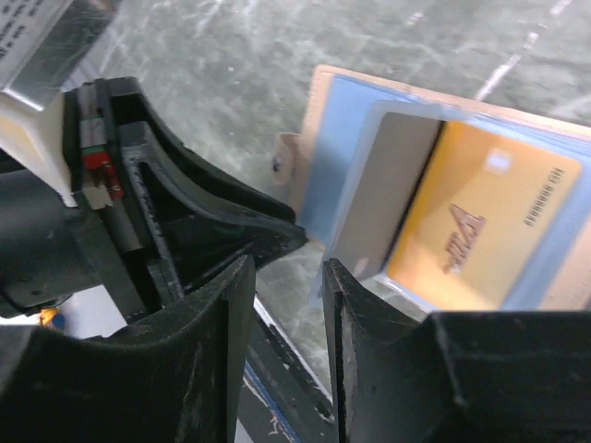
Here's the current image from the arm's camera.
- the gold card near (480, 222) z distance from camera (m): 0.160
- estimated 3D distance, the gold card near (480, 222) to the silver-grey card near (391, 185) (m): 0.047
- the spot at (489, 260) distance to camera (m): 0.161
